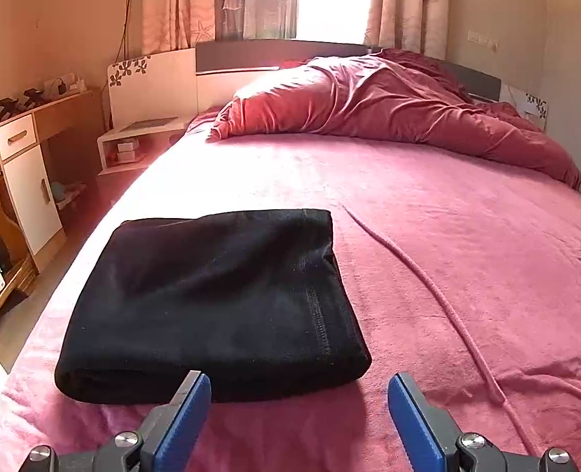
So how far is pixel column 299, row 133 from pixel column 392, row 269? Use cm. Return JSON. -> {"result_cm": 79.8}
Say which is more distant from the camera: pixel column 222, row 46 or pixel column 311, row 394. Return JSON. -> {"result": "pixel column 222, row 46"}
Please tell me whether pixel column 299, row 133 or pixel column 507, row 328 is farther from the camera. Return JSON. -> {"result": "pixel column 299, row 133"}
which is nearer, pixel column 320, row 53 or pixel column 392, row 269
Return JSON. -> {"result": "pixel column 392, row 269"}
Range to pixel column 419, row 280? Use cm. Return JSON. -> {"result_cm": 39.2}
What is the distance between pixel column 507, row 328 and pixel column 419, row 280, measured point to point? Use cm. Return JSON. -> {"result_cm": 13.5}
